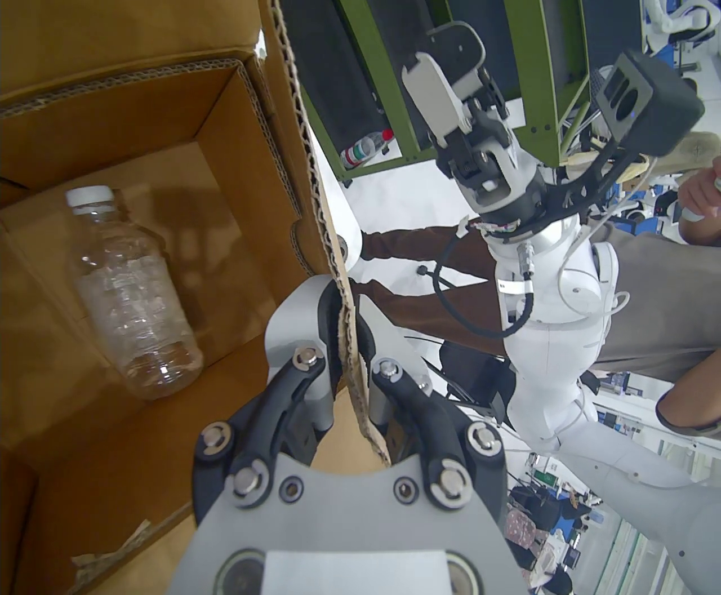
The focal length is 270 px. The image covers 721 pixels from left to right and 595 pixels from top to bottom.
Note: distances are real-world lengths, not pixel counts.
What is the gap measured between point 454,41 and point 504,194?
0.366ft

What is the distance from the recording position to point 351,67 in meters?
0.948

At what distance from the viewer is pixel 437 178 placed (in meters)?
1.587

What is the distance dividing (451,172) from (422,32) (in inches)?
33.45

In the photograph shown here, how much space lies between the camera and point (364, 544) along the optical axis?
0.049m

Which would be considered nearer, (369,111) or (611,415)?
(369,111)

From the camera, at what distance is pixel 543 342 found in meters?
0.309

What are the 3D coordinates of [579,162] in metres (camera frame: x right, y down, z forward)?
(1.935, -1.158, 2.136)

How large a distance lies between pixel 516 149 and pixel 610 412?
603.6 cm

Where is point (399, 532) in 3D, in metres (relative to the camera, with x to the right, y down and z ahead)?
(0.010, 0.046, 0.051)

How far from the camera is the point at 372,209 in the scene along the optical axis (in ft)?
4.222

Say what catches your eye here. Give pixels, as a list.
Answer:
- box (141, 101)

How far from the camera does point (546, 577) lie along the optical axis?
208.9 centimetres

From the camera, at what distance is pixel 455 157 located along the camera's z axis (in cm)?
19.3

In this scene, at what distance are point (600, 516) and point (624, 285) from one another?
17.580ft

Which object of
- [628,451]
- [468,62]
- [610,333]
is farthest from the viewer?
[610,333]

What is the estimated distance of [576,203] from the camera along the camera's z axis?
203 millimetres

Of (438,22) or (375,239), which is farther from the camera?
(375,239)
